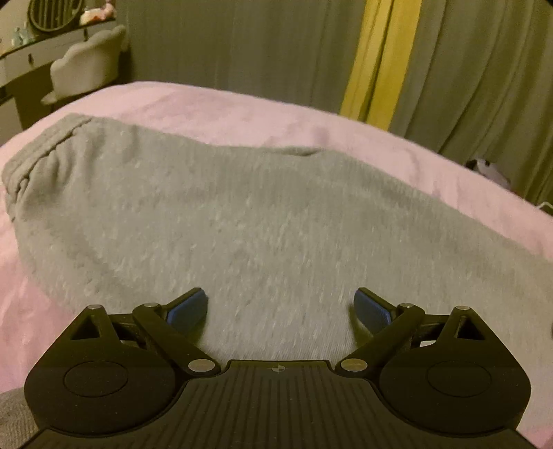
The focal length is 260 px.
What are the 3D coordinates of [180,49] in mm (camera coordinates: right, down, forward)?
(-532, -979, 1082)

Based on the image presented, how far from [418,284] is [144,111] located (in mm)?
467

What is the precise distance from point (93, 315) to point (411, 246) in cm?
20.2

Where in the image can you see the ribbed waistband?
(38, 155)

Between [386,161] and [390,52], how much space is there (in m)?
0.900

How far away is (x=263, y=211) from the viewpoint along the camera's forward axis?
19.4 cm

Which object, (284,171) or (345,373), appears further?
(284,171)

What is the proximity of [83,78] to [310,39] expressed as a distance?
118.9 centimetres

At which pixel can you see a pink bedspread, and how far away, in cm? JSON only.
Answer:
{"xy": [242, 107], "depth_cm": 41.6}

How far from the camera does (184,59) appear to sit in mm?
1121

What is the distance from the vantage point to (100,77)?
99.1 centimetres

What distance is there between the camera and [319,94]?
1085 mm

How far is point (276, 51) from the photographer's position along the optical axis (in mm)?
991

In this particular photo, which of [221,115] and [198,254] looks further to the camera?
[221,115]

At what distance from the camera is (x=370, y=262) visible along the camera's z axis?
0.555 ft

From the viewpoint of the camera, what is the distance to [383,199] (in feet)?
0.711

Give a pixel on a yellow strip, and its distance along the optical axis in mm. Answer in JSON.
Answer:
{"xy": [374, 66], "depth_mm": 896}

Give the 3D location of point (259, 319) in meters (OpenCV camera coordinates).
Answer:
(-0.010, 0.049, 0.133)

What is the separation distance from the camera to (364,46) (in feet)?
2.799

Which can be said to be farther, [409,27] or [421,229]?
[409,27]
